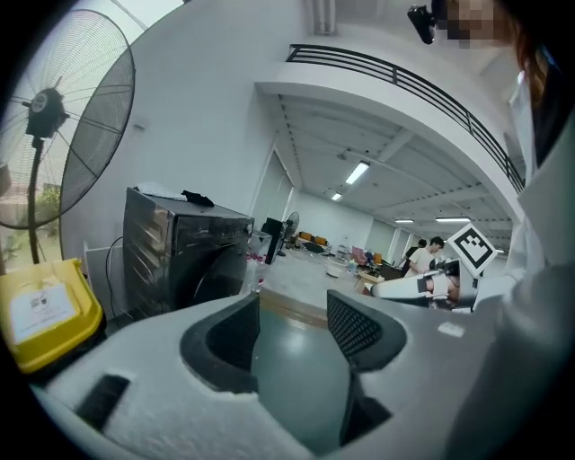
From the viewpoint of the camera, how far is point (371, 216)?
584.2 cm

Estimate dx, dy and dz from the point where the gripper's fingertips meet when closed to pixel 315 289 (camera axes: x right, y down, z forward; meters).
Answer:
(0.513, 1.209, 2.476)

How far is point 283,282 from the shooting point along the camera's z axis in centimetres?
248.2

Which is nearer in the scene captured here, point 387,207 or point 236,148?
point 236,148

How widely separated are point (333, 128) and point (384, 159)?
1.048 meters

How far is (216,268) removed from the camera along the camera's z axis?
535 mm

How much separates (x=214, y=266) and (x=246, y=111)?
1803 millimetres

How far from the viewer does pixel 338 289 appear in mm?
2863

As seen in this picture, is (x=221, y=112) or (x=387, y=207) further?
(x=387, y=207)

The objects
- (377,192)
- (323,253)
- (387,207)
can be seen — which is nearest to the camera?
(377,192)

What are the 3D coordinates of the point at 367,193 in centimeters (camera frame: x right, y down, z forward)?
(265.9, -118.4, 425.7)

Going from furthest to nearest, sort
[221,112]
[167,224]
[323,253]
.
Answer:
1. [323,253]
2. [221,112]
3. [167,224]

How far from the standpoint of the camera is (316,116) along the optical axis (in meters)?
1.828

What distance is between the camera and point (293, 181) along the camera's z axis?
5255 mm

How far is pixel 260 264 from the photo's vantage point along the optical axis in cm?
173.1

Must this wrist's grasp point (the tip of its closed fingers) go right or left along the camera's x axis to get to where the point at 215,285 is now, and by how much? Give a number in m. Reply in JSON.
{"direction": "left", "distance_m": 0.355}

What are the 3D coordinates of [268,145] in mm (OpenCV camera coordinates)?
(-393, -1486, 2198)

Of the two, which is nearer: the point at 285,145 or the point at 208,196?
the point at 208,196

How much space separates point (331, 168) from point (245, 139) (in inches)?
105.77

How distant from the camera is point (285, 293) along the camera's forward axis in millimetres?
2107

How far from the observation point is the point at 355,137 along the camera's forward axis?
1995 millimetres

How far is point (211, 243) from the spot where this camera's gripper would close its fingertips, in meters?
0.514

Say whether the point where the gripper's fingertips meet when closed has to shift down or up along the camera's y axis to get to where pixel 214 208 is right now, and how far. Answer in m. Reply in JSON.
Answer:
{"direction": "up", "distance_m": 0.160}

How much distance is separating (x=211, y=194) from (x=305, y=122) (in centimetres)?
203.7

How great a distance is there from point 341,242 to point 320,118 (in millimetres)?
5303

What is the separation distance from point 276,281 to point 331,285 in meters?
1.404

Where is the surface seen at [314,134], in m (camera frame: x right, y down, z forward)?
(0.471, -1.848, 2.348)
